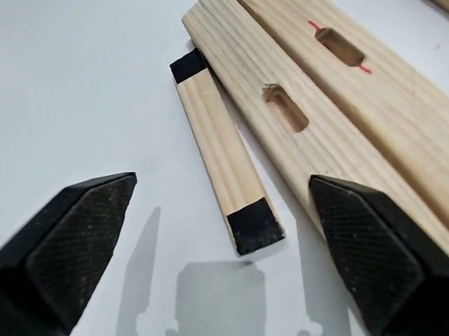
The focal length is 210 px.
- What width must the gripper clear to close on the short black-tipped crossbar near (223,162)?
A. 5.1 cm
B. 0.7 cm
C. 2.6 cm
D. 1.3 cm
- C. 2.6 cm
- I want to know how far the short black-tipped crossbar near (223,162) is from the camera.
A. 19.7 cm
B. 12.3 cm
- B. 12.3 cm
